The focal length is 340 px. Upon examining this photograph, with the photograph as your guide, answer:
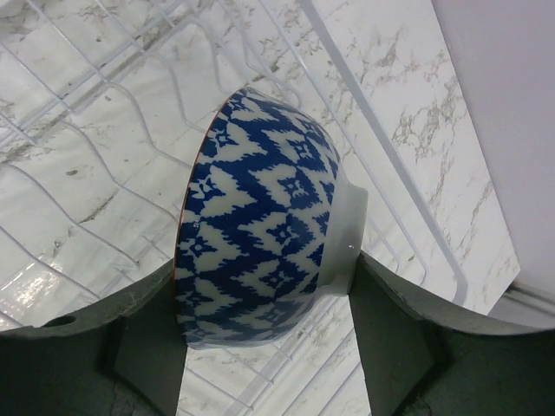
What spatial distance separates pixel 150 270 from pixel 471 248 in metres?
0.44

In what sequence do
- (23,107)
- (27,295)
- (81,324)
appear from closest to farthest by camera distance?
(81,324)
(23,107)
(27,295)

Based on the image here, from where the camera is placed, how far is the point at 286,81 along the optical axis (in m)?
0.30

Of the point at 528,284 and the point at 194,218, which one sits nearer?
the point at 194,218

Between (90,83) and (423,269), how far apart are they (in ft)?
1.38

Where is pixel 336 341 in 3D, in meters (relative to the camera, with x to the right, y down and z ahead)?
(0.071, 0.155, 0.396)

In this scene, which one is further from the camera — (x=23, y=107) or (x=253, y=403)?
(x=253, y=403)

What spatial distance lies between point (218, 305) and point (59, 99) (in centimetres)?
20.6

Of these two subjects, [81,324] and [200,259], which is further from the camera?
[200,259]

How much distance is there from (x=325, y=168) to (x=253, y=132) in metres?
0.03

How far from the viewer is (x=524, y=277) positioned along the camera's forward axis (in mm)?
576

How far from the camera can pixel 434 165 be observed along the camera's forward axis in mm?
416

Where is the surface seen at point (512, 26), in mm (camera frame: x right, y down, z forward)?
(233, -179, 330)

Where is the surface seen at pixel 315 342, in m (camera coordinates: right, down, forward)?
(0.044, 0.151, 0.381)

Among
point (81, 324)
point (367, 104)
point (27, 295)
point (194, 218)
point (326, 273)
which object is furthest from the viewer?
point (367, 104)

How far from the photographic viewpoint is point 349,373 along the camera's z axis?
417mm

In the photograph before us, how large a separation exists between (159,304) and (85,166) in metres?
0.19

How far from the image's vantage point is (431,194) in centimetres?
42.4

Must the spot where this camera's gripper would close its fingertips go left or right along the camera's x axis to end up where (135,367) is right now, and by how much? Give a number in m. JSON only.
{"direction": "left", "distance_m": 0.032}

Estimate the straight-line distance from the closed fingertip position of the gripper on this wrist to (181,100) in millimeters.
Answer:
168

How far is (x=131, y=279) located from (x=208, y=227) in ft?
0.67

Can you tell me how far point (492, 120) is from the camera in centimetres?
41.4

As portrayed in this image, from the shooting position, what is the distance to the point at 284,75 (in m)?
0.30

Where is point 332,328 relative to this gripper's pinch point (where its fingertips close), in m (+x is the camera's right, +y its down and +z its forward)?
(0.067, 0.116, 0.240)

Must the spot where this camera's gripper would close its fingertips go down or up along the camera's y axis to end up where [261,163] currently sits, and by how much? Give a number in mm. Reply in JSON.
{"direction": "up", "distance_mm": 35}

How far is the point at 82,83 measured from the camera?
23.3 centimetres

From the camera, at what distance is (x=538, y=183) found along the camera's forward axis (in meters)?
0.43
